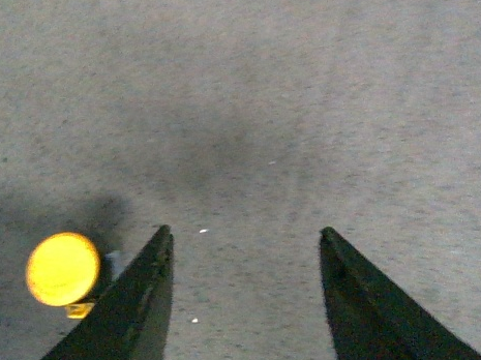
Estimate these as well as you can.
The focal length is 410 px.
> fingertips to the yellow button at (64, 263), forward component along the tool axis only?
~8.1 cm
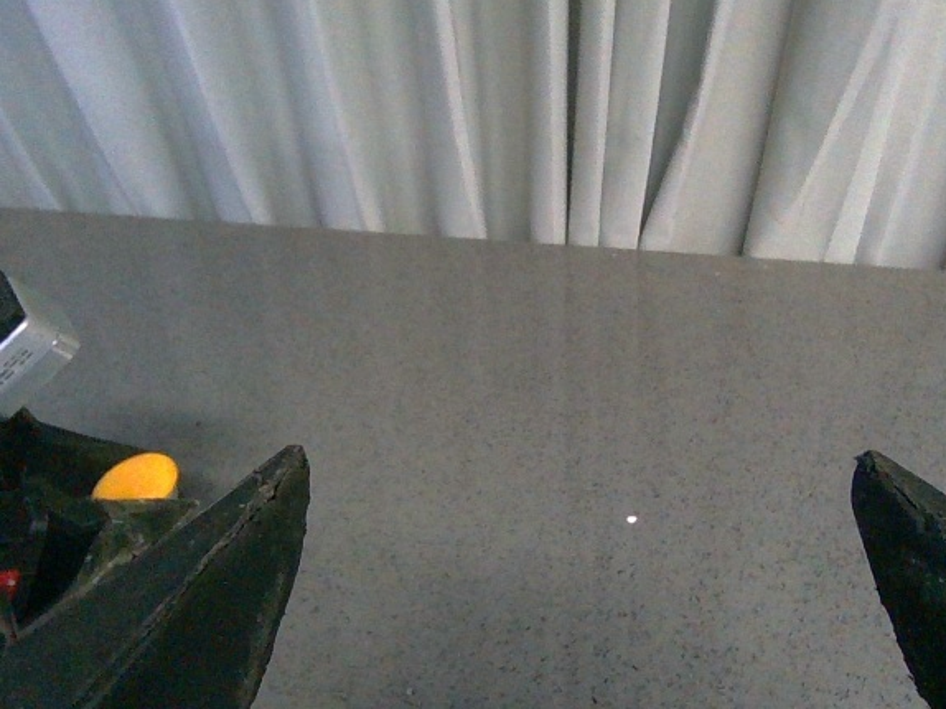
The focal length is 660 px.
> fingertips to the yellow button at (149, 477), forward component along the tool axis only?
~16.1 cm
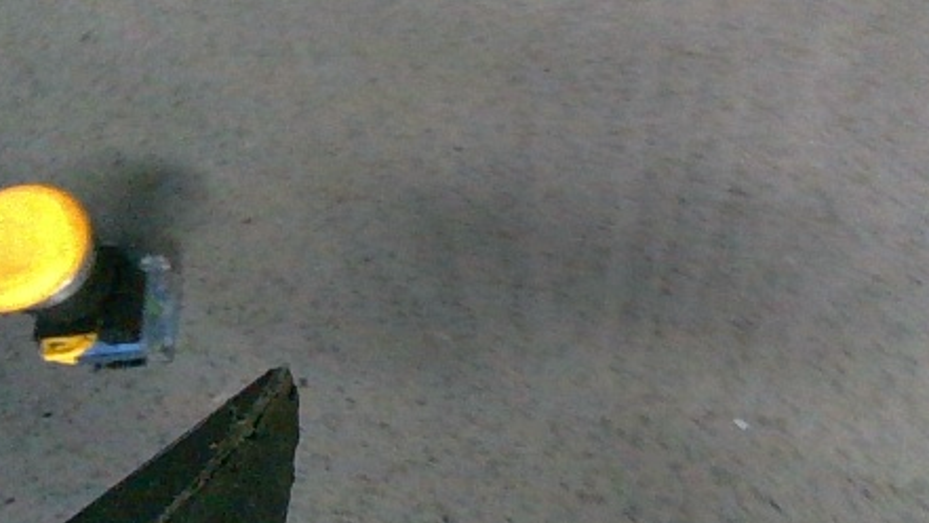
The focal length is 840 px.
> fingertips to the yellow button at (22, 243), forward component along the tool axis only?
~11.7 cm
